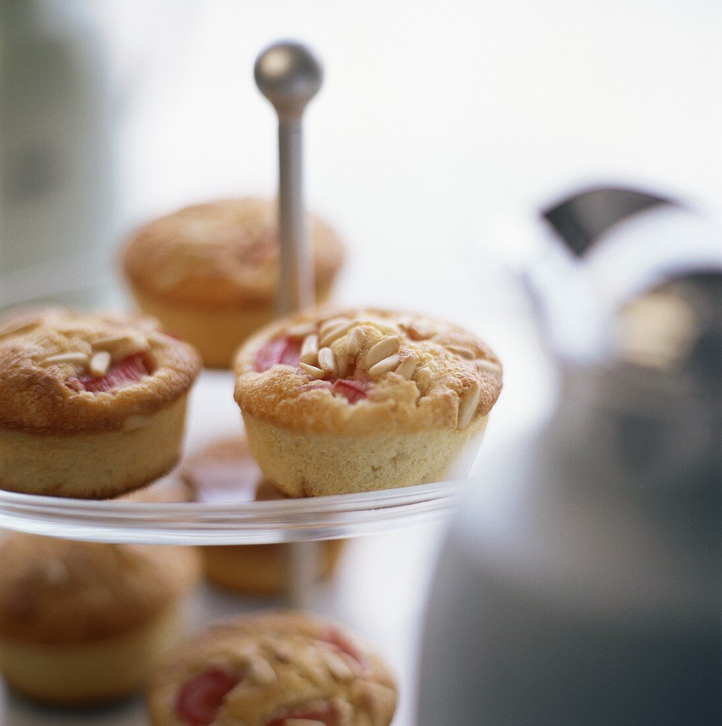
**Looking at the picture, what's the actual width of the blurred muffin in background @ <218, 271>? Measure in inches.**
2.9 inches

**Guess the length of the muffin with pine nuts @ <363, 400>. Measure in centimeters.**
6.8 centimeters

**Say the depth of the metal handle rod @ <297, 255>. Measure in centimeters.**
41.8 centimeters

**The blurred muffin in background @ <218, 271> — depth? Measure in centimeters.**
44.4 centimeters

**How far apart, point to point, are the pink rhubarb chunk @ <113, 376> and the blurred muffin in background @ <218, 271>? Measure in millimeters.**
90 millimeters

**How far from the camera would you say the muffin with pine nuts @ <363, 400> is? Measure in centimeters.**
34.2 centimeters

